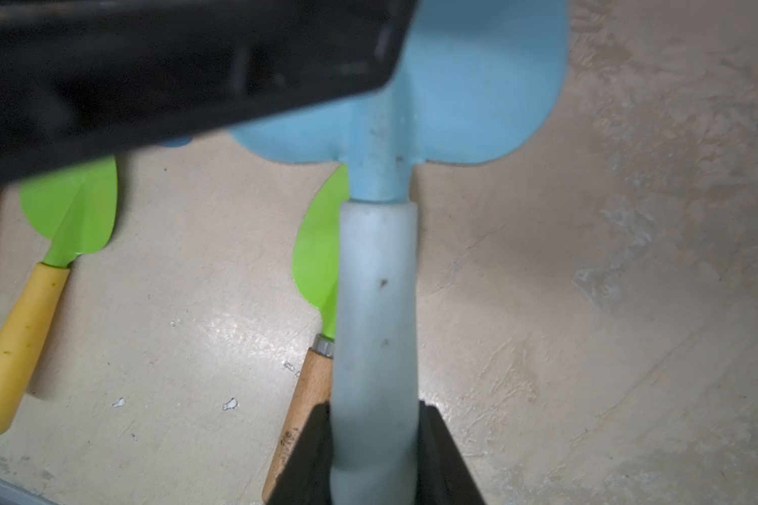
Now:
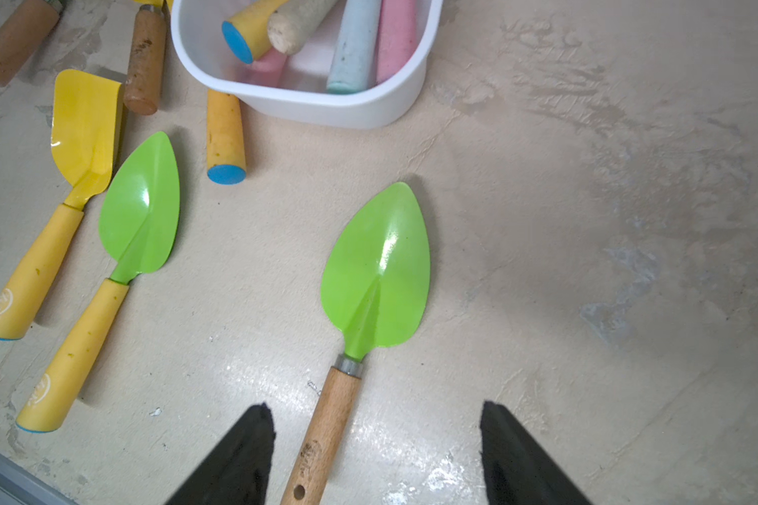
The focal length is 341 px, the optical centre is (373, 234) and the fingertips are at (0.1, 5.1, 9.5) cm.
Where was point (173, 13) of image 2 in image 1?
out of view
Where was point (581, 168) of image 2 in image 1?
[580, 119]
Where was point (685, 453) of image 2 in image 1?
[668, 411]
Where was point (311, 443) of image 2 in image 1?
[291, 431]
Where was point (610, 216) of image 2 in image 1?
[608, 173]
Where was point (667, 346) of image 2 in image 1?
[659, 309]
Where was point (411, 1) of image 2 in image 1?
out of view
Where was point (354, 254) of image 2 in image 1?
[328, 225]
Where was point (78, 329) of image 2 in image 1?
[13, 323]
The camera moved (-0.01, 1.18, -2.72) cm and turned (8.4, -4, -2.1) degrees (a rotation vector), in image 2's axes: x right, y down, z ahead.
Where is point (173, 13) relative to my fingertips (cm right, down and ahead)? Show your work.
Same point in image 1: out of view, so can't triangulate
Depth by eye ≈ 21.6 cm
Right of the camera ≈ -12.7 cm
Down from the camera ≈ -13.1 cm
From the fingertips = (right, down, depth) - fingertips = (-12.7, -13.1, 21.6) - (0.1, 5.1, 9.5) = (-12.8, -18.2, 12.1) cm
Between the fingers? no
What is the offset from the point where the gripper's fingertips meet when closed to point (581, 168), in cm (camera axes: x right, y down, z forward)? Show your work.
Same point in image 1: (580, 119)
Lens distortion: small
Without the rotation = (580, 119) rotated by (-8.4, 4, 2.1) degrees = (609, 177)
Shift in x = 609 - 581 = 28 px
Pixels from centre = 609 - 373 = 236 px
Depth = (focal length × move right - pixels from centre × move ahead) / shift = (341 × (-0.01) - 236 × (-2.72)) / 28 = (-3.41 - (-641.92)) / 28 = 638.51 / 28 = 22.8 cm
Right of the camera ≈ 14.0 cm
Down from the camera ≈ -4.1 cm
From the fingertips = (right, down, depth) - fingertips = (14.0, -4.1, 22.8) - (0.1, 5.1, 9.5) = (13.9, -9.2, 13.3) cm
Between the fingers? no
